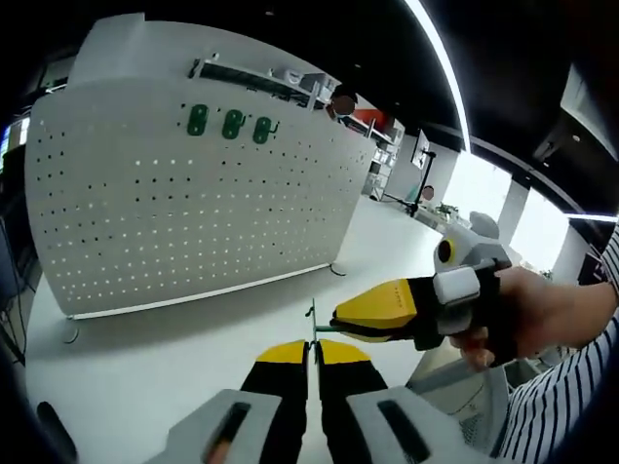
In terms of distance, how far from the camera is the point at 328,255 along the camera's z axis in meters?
0.58

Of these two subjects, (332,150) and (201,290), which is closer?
(201,290)

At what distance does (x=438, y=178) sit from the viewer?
4.75 meters

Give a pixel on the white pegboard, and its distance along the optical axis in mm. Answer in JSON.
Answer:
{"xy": [173, 185], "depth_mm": 237}

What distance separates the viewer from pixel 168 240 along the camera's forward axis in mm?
263

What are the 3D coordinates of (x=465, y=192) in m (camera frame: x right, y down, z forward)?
(4.114, -1.107, 4.240)

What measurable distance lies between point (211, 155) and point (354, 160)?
32.2cm

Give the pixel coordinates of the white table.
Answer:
[143,379]

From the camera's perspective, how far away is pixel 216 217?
1.010 ft

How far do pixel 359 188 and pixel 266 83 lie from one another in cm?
253.3

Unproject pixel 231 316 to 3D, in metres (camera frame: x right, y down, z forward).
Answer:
(-0.144, 0.154, 0.338)

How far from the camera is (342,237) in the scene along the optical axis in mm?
578

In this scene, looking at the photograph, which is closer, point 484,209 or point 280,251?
point 280,251

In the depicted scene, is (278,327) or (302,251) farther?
(302,251)

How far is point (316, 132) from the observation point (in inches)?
13.84

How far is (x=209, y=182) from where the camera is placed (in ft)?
0.90

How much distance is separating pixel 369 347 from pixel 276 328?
0.617 ft

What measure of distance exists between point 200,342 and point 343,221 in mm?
441

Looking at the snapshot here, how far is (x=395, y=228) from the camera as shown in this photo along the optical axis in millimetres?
1217
